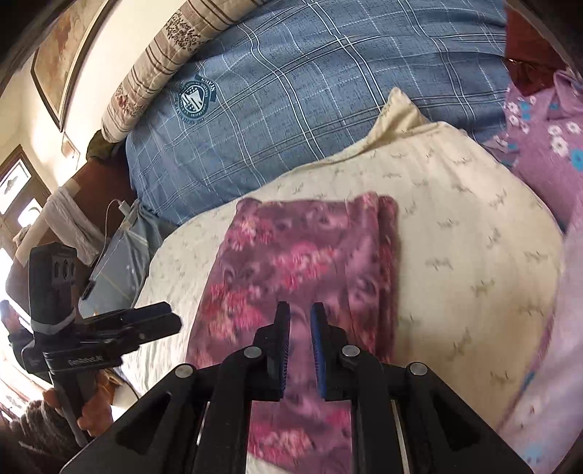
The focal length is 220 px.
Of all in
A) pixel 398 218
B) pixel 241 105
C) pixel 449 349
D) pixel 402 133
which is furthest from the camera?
pixel 241 105

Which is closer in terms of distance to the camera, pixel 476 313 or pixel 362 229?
pixel 476 313

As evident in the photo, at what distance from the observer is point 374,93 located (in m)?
0.300

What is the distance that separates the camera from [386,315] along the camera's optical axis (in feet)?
0.514

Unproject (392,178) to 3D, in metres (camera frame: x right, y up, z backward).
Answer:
(0.128, 0.092, -0.268)

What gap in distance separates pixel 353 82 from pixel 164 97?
53.0cm

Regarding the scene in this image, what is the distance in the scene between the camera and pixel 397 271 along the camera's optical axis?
18.7 cm

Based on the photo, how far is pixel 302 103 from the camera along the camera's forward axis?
373 millimetres

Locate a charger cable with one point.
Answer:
[120, 208]

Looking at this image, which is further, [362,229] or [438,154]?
[438,154]

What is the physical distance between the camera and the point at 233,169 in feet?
1.663

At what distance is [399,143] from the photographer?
11.78 inches

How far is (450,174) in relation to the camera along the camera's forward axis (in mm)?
210

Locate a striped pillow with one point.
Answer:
[164, 62]

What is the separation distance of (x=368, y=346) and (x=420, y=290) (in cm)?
7.1

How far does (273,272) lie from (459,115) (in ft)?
1.279

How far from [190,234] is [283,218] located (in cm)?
34.7

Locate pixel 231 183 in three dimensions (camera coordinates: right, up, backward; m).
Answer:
(-0.160, 0.161, -0.529)

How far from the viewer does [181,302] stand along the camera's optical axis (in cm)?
35.4
